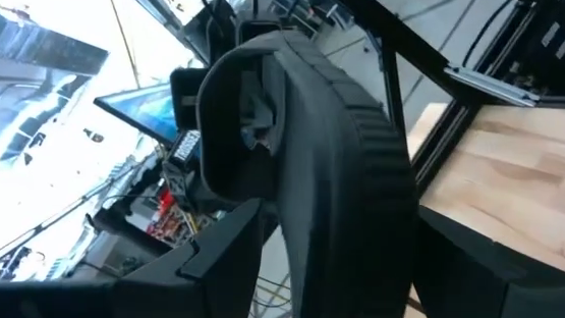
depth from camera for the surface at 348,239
approximately 7.6 centimetres
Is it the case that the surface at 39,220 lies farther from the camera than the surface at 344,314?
yes
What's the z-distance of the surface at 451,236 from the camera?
approximately 7.4 centimetres
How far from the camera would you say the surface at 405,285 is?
approximately 7.6 centimetres
